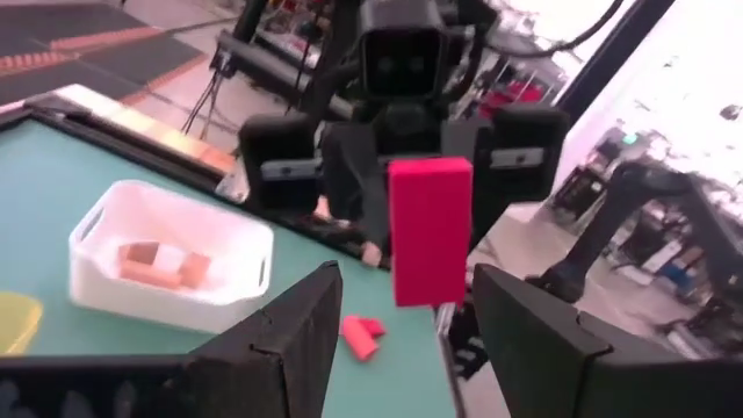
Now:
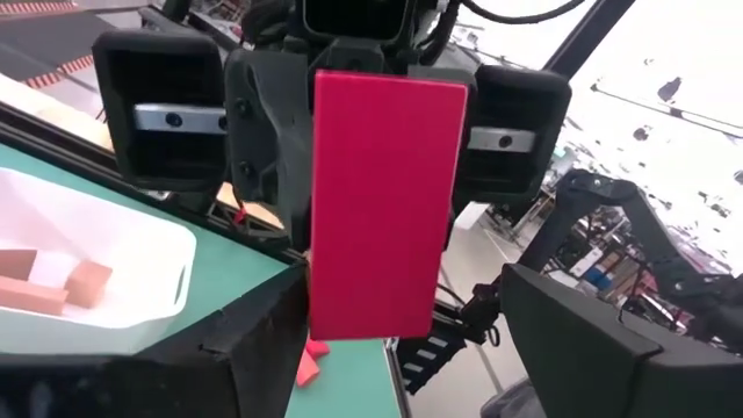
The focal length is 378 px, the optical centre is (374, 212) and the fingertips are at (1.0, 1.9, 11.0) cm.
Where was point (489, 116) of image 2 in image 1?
[506, 140]
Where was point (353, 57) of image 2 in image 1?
[401, 116]
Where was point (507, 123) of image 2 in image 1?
[522, 144]
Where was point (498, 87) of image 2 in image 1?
[510, 122]
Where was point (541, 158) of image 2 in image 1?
[549, 170]
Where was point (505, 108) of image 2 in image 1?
[518, 134]
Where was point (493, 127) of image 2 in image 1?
[510, 148]
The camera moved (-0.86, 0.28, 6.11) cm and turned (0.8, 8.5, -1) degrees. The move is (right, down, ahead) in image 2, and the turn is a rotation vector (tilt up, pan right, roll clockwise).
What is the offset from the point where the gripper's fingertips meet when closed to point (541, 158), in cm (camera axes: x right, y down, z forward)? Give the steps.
Match in image 1: (549, 170)
Lens distortion: small
Corrected for the turn = (549, 170) rotated by (-0.8, -8.5, 1) degrees = (485, 180)
Disparity in x = 485 - 541 = -56 px
Pixels from centre = 485 - 374 = 111 px
Depth = (focal length * move right - pixels from centre * move ahead) / disparity = (378 * (-0.86) - 111 * 6.11) / (-56) = (-325.08 - 678.21) / (-56) = -1003.29 / (-56) = 17.9 cm
Right of the camera = (x - centre x) * depth / focal length = (541 - 374) * 17.9 / 378 = 7.9 cm
Down from the camera = (y - centre y) * depth / focal length = (158 - 212) * 17.9 / 378 = -2.6 cm
Offset = (right, down, depth) - fingertips = (7.9, -2.6, 17.9) - (1.0, 1.9, 11.0) = (6.9, -4.5, 6.9) cm
Is that point where the fingertips would close? no
